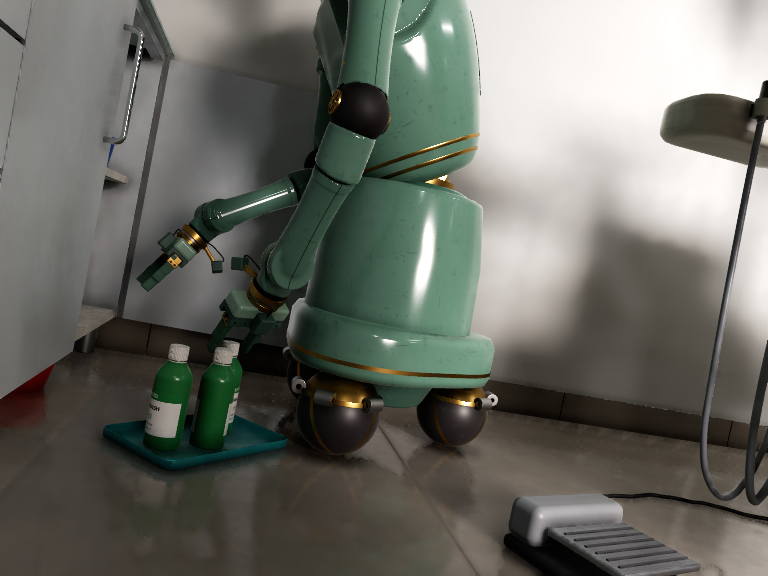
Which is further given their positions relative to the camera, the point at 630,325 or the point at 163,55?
the point at 630,325

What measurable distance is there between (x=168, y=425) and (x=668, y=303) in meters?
1.62

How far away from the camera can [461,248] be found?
1253 mm

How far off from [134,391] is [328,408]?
0.48 metres

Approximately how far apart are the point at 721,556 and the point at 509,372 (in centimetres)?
90.1

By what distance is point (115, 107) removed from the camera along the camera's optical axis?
3.855 ft

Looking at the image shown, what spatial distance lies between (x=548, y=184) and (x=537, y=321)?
415mm

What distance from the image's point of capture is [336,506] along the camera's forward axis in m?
0.96

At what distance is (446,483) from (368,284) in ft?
1.30

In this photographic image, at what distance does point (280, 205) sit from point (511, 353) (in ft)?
2.84

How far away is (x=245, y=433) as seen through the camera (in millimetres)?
1218

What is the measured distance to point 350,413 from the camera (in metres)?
1.14

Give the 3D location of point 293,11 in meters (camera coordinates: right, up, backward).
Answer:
(-0.245, 0.749, -1.727)

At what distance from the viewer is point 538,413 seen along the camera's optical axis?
196.6cm

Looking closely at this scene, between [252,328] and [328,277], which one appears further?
[328,277]

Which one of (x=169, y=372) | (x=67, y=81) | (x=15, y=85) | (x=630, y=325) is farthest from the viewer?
(x=630, y=325)

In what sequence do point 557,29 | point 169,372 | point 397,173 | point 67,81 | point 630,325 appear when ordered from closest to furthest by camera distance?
point 67,81, point 169,372, point 397,173, point 557,29, point 630,325

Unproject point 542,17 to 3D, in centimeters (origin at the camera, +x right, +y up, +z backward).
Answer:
(46.5, 79.3, -187.1)

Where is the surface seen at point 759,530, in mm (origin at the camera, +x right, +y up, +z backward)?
(751, -485, -1276)

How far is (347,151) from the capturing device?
959mm

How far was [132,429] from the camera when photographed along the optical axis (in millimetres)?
1107

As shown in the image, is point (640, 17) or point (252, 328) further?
point (640, 17)

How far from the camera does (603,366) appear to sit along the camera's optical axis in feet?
6.58
